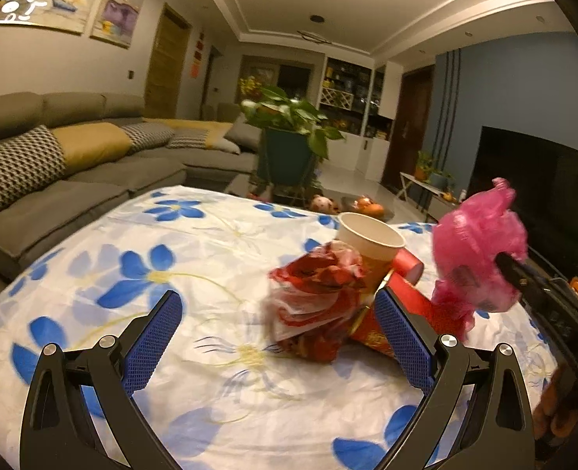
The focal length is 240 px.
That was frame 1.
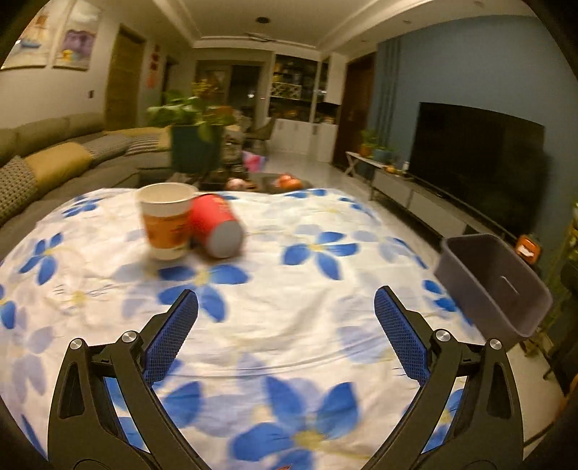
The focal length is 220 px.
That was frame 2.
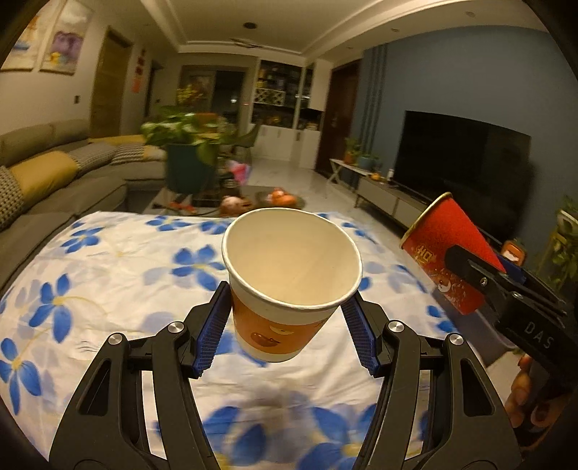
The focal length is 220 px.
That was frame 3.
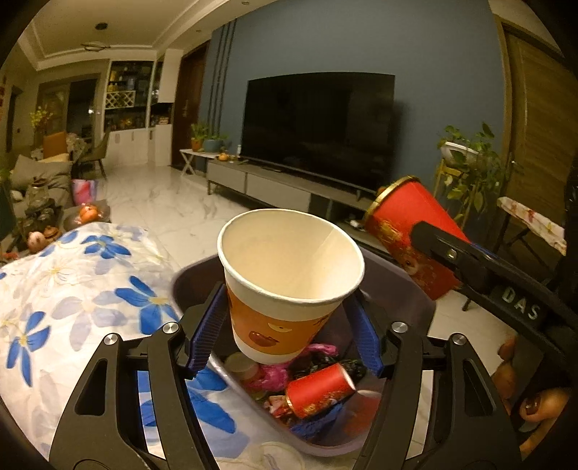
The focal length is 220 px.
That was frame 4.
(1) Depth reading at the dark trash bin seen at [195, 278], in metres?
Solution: about 0.21 metres
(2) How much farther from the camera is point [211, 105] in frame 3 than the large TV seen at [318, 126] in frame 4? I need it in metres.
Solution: 2.60 metres
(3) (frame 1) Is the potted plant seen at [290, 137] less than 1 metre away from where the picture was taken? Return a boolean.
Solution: true
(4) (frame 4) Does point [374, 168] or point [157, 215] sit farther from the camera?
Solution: point [157, 215]
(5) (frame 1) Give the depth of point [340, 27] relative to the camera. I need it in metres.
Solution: about 2.73 metres
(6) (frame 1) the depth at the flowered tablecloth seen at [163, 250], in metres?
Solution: about 0.22 metres
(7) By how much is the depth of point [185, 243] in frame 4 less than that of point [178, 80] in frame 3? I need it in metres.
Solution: 2.13 metres
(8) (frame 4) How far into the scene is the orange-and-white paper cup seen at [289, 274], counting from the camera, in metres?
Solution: about 0.14 metres
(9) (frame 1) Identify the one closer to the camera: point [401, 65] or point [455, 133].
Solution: point [455, 133]
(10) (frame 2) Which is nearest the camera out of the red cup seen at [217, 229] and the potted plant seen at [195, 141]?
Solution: the red cup
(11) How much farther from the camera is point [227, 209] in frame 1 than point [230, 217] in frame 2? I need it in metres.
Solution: 0.13 metres
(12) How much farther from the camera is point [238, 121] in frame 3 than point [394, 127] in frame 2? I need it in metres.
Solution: 1.98 metres
